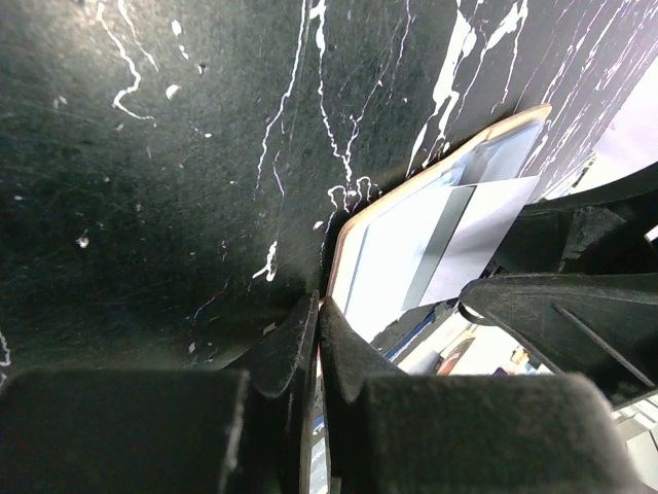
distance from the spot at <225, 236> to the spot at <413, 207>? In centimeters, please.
8.4 cm
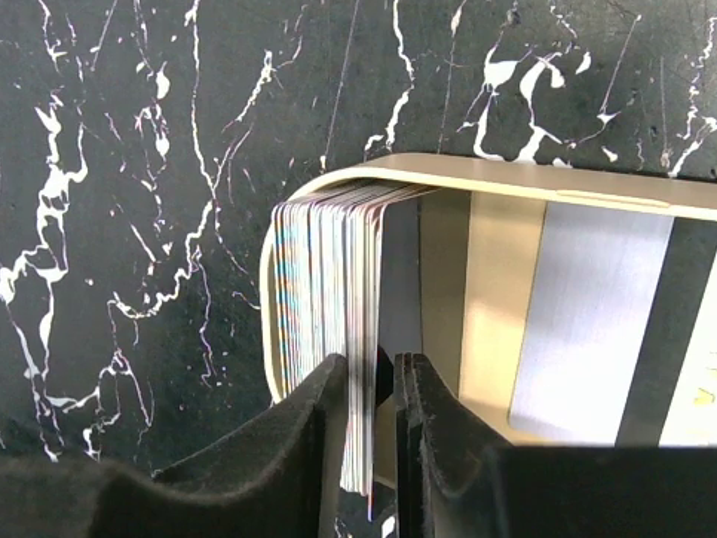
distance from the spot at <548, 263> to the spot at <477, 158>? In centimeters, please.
4.0 cm
